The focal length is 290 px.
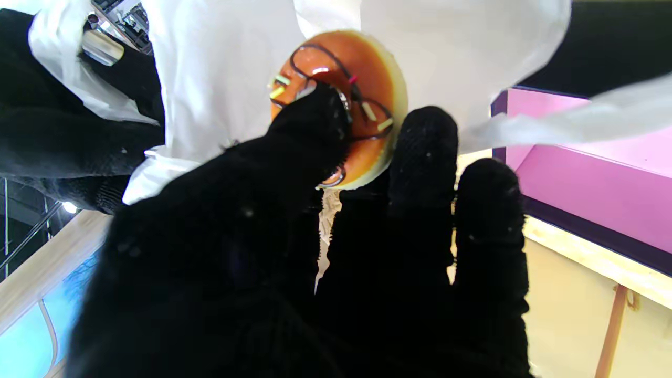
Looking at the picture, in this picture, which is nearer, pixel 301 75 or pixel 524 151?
pixel 301 75

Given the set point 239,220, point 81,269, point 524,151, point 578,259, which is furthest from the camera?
point 81,269

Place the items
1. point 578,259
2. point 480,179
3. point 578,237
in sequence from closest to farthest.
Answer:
point 480,179 < point 578,237 < point 578,259

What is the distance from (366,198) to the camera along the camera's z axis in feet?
0.434

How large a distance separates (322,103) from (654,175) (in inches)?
10.58

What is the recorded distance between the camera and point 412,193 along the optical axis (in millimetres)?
96

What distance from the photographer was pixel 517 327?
0.331 feet

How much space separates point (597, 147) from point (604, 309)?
0.254 m

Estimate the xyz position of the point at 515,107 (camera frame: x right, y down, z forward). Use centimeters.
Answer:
(12.5, -5.9, 19.5)

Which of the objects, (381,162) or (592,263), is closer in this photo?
(381,162)

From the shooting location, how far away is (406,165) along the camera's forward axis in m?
0.096

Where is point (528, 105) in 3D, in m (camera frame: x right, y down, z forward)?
(0.136, -0.061, 0.198)

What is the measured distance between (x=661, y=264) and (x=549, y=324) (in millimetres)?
233

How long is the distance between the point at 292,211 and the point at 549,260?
0.456 metres

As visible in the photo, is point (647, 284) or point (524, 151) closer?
point (524, 151)

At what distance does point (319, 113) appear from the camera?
8.8 cm

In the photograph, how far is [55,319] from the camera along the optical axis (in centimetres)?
70.3

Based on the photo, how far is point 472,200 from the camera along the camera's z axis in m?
0.106

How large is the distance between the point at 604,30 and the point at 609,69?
3.3cm

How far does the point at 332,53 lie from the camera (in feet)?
0.338

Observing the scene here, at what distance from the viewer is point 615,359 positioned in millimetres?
324

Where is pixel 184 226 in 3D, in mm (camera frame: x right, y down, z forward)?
(-28, 6, 53)

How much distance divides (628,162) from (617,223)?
5.5 cm
